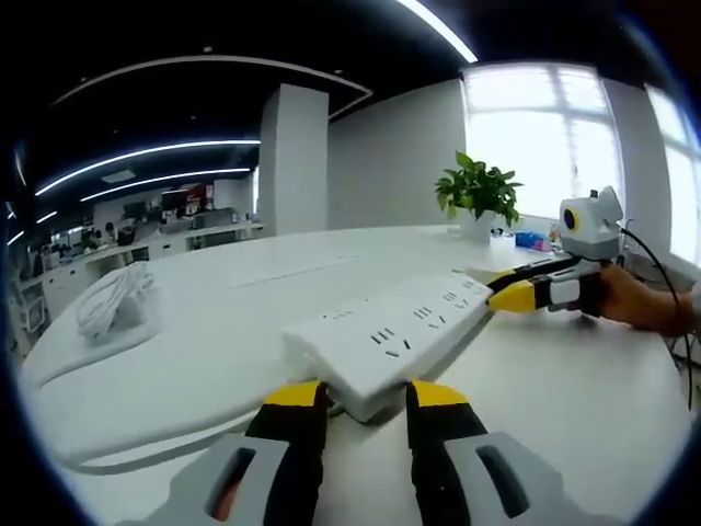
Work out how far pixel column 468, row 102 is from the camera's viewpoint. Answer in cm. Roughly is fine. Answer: 185 centimetres
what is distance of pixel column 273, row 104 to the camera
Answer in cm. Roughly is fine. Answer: 223 centimetres
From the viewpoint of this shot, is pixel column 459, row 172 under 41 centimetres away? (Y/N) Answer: N
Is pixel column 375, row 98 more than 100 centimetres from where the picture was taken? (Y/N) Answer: Y
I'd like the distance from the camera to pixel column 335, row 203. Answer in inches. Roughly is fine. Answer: 150 inches
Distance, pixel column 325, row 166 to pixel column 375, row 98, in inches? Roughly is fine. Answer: 53 inches
